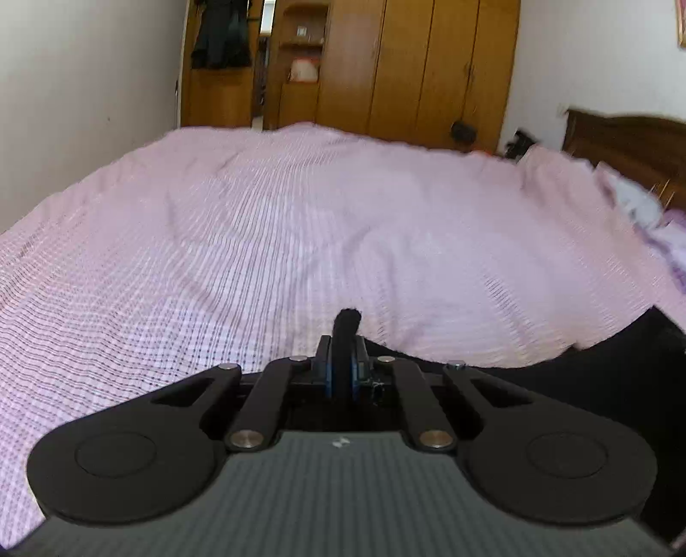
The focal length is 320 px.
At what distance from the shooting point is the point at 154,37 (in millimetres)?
1668

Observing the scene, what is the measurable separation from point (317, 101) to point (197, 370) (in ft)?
8.12

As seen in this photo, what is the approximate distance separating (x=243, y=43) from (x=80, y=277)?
2610 millimetres

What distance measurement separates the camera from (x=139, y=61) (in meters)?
1.61

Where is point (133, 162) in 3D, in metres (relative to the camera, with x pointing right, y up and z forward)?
(-0.592, 0.299, 0.704)

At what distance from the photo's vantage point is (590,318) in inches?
14.31

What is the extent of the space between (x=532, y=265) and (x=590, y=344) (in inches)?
7.53

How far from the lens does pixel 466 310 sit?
0.36 metres

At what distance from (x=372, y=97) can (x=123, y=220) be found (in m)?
2.23

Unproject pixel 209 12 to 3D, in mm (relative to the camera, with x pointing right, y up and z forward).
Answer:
(-1145, 2150, 1815)

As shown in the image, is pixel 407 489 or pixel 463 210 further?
pixel 463 210

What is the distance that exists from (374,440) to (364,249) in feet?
1.30

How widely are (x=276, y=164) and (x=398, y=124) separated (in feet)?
6.07

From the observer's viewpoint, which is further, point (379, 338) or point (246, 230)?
point (246, 230)

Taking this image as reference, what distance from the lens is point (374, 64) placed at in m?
2.05

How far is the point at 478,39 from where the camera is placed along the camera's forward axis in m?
1.92

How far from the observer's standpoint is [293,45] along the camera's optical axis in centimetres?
219.5

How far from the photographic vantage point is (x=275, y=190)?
23.67 inches

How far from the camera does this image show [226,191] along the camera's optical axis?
56.4cm

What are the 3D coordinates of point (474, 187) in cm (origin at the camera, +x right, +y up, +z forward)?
(36.7, 23.6, 84.3)

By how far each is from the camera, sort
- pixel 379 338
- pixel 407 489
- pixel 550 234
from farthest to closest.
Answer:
pixel 550 234
pixel 379 338
pixel 407 489

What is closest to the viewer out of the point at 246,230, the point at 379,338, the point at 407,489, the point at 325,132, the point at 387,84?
the point at 407,489

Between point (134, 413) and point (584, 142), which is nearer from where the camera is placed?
point (134, 413)
